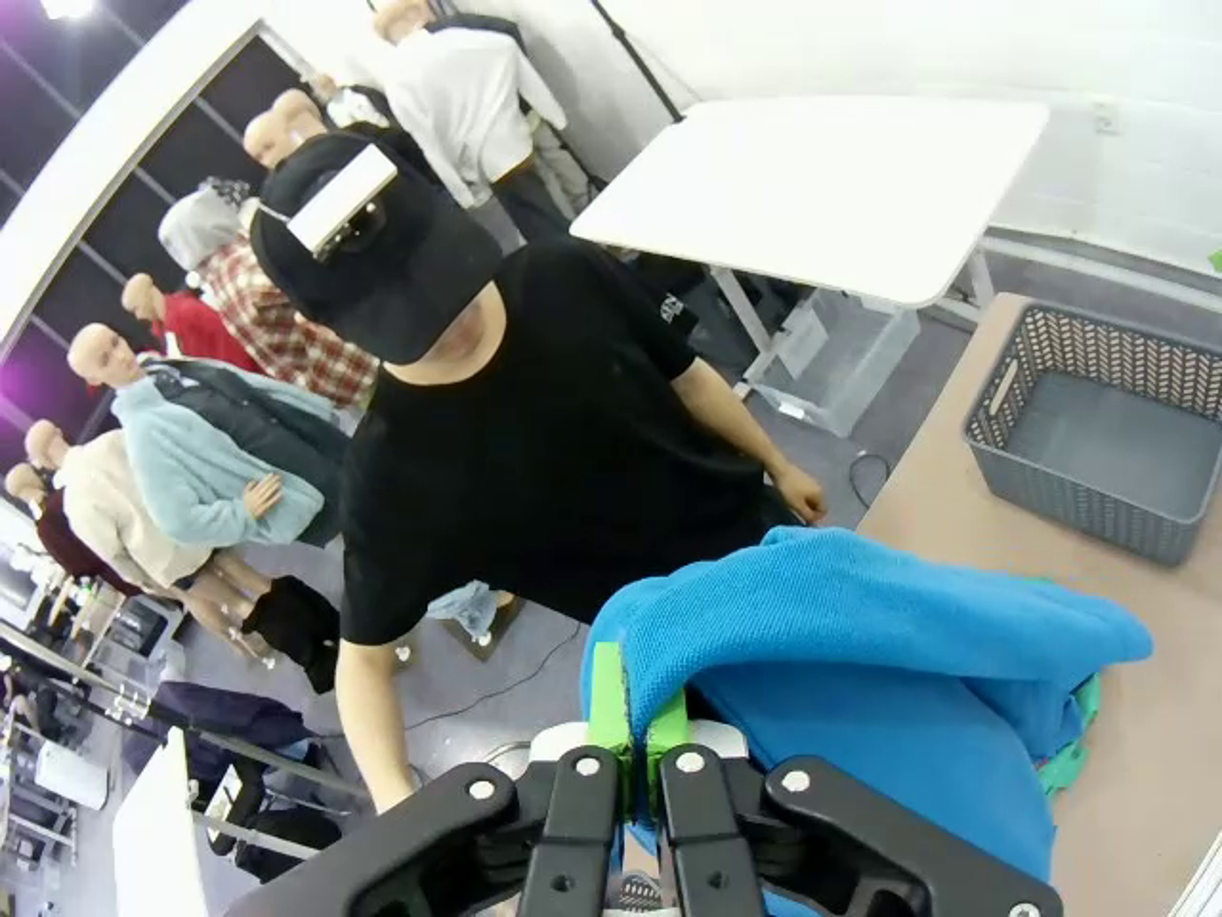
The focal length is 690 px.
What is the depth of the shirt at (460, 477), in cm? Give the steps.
True size ≈ 43.2 cm
Edge pixels: (344, 531), (673, 379)
Size in the image = √((673 − 344)² + (531 − 379)²) = 362 px
Distance = focal length × true size / size in the image = 690 × 43.2 / 362 = 82.3 cm
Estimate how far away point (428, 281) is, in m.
0.521
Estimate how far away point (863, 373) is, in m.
1.989
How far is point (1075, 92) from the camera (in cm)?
134.6
